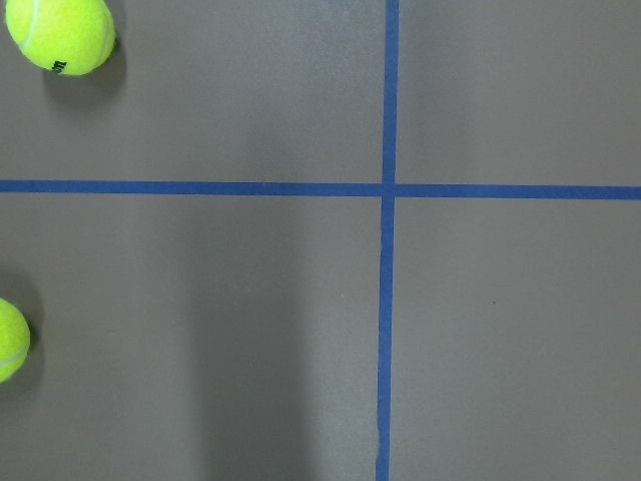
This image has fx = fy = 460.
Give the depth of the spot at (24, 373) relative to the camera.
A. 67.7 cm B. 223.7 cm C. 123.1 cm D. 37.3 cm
D.
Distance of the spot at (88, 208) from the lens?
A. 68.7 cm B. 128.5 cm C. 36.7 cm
C.
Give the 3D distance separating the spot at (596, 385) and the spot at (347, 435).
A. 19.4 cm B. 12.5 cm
A.
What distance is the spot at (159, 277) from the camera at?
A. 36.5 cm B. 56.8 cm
A.
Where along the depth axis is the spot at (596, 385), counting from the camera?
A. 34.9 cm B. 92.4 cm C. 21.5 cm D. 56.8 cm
A.
